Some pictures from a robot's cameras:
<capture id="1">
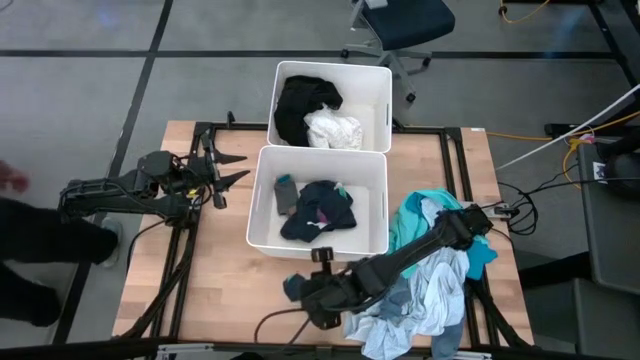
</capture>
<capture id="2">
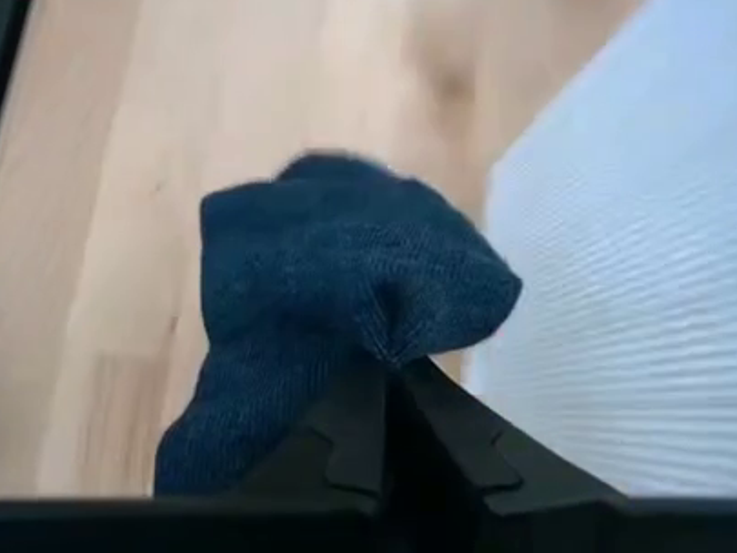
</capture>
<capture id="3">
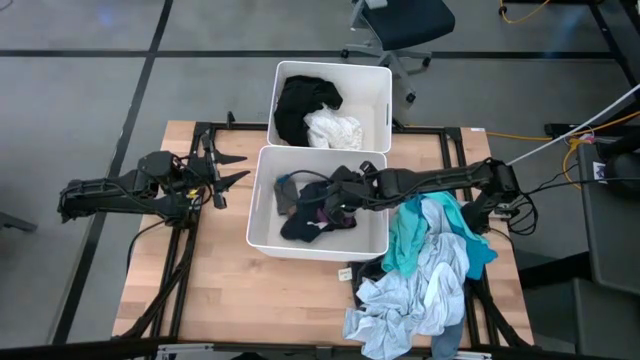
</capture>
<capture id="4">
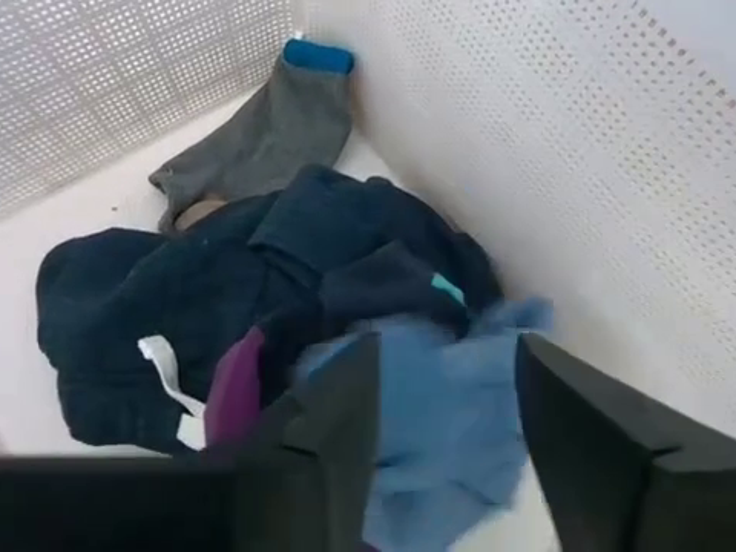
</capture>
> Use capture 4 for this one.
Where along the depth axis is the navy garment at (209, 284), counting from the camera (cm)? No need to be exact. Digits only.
24
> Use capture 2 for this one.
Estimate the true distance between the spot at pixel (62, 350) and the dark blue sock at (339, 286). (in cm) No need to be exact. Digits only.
20
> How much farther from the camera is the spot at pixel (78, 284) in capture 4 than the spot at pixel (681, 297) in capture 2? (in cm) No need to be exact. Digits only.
9
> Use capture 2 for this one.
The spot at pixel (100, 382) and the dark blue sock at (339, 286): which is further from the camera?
spot at pixel (100, 382)
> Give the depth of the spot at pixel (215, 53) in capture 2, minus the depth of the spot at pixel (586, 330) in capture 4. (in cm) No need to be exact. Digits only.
4
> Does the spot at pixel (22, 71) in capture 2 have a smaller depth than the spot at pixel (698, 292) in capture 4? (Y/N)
N
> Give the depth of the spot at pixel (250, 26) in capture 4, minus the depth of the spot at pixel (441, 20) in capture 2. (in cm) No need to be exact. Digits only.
-4
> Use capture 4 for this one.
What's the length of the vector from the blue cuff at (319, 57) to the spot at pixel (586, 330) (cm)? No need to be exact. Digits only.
21
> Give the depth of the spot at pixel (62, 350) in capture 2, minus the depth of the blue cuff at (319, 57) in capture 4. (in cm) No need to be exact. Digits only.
-4
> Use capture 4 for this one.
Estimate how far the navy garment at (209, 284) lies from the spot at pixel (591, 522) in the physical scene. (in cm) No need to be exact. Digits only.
20
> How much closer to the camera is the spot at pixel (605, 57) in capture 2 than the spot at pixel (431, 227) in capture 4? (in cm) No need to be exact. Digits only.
5
